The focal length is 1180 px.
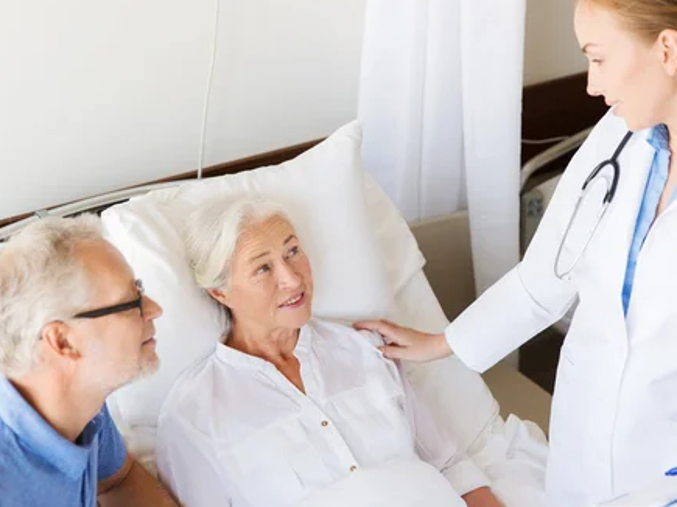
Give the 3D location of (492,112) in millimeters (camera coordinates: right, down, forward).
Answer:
(346, -317, 2652)

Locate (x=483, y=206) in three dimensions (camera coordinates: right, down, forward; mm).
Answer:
(336, -110, 2739)

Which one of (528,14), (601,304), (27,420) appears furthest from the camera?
(528,14)

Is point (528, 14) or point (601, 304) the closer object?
point (601, 304)

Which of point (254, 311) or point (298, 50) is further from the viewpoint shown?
point (298, 50)

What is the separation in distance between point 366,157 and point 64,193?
701mm

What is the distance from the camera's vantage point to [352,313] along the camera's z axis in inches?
92.5

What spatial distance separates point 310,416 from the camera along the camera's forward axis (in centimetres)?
214

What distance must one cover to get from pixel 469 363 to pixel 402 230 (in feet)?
1.26

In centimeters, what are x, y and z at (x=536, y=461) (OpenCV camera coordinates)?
(40, 42, 238)

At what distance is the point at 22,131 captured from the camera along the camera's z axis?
241 centimetres

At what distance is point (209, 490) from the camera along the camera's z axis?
2.04m

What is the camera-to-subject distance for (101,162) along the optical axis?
8.31 feet

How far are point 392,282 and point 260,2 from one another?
2.22 feet

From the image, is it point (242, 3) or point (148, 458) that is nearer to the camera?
point (148, 458)

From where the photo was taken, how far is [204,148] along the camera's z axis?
2651 millimetres

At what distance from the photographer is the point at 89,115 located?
247 centimetres

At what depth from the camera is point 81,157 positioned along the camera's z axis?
2504 millimetres

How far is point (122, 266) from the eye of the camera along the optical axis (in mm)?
1796

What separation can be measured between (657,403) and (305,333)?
66 centimetres

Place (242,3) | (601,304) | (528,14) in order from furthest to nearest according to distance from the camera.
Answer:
(528,14), (242,3), (601,304)

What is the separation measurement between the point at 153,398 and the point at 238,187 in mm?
448

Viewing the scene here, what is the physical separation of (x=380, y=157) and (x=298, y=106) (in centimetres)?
23
